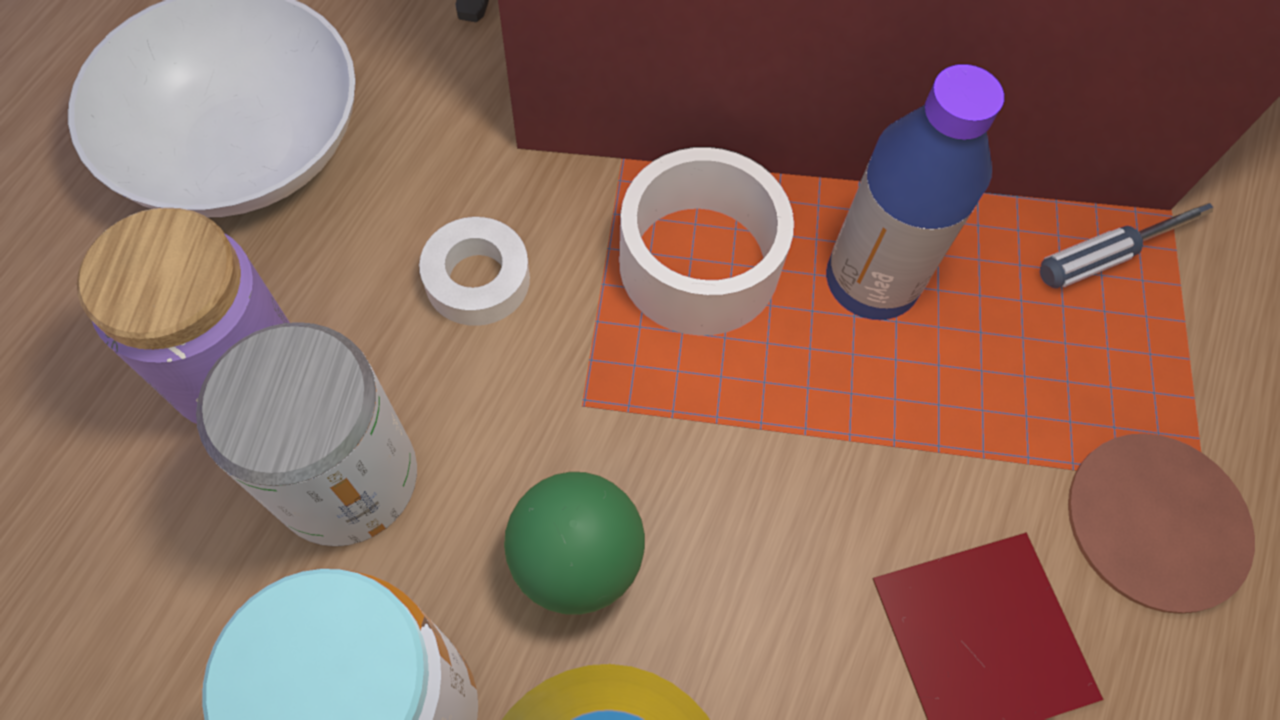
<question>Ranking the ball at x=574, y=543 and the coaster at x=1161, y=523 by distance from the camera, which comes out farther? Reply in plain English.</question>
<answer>The coaster is further.</answer>
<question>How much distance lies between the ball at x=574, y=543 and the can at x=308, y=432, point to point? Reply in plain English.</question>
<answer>Looks like 123 mm.</answer>
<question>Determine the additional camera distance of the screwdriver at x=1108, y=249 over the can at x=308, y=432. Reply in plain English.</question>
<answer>157 mm.</answer>
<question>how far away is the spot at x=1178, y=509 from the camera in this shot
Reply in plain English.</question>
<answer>The depth is 511 mm.</answer>
